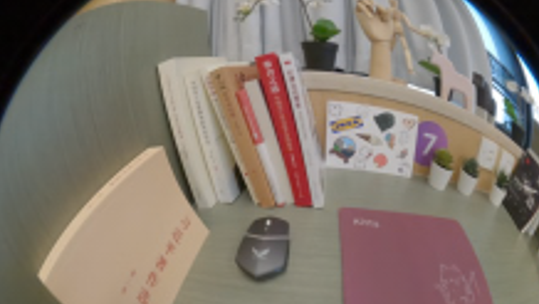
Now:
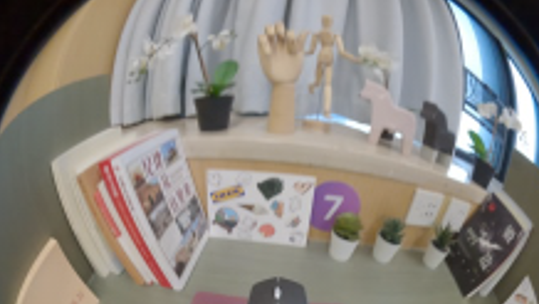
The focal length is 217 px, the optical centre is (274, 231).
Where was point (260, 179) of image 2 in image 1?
[376, 112]
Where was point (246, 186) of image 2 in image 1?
[364, 118]
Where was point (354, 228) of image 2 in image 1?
[449, 161]
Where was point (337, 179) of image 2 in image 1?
[432, 120]
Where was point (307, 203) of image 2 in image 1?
[412, 138]
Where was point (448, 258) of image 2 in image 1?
[505, 201]
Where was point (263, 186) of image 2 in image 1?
[379, 119]
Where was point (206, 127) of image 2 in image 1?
[316, 67]
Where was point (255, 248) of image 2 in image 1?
[372, 176]
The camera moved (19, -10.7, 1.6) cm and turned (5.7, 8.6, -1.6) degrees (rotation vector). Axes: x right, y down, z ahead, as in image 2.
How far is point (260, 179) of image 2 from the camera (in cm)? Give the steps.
Match in image 1: (376, 112)
Lens distortion: too large to triangulate
Estimated depth ~ 40.3 cm
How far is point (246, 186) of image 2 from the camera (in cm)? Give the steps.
Match in image 1: (364, 118)
Lens distortion: too large to triangulate
Estimated depth ~ 41.3 cm
